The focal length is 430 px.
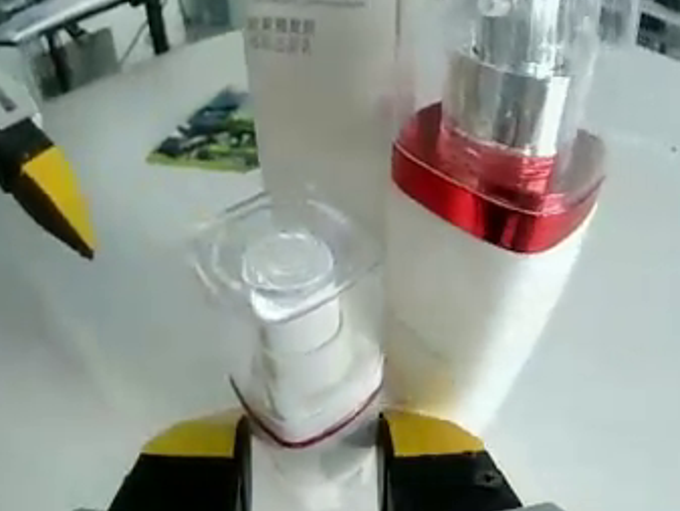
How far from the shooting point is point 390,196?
83 mm

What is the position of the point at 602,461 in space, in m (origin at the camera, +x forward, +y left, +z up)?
(0.142, -0.112, -0.089)

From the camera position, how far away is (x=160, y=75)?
515 mm

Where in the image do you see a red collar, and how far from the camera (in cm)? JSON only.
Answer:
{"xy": [497, 178], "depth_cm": 6.5}

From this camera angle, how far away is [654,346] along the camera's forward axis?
0.590ft

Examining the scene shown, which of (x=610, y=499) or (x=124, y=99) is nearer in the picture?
(x=610, y=499)

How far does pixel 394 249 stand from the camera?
8.8 centimetres

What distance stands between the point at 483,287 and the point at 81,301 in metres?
0.227

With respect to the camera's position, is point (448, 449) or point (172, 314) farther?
point (172, 314)

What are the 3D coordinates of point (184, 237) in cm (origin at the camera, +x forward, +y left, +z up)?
(25.7, 9.7, 1.1)

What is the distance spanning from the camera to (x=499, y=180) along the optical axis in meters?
0.065

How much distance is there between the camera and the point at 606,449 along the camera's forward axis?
0.145 metres

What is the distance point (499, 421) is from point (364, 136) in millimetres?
134

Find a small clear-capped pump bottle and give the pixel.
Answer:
(293,328)

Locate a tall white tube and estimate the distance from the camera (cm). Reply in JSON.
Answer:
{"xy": [323, 45], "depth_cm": 8.7}

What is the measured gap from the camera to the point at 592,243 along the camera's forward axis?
0.240 metres

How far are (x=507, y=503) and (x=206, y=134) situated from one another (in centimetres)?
36.1

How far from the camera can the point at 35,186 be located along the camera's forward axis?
13.5 cm

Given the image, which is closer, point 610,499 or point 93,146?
point 610,499

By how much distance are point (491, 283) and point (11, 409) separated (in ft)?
0.735
